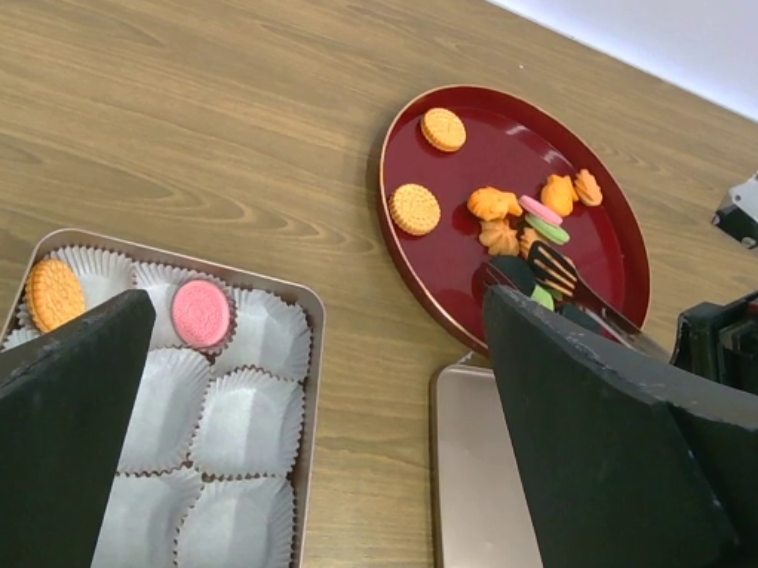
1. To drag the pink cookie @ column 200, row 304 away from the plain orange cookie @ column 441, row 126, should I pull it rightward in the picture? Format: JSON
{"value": "no"}
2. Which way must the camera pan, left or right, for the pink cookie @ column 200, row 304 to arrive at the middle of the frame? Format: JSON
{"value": "left"}
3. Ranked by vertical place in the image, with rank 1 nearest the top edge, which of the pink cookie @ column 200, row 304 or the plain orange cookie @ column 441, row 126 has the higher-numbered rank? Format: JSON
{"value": "the pink cookie"}
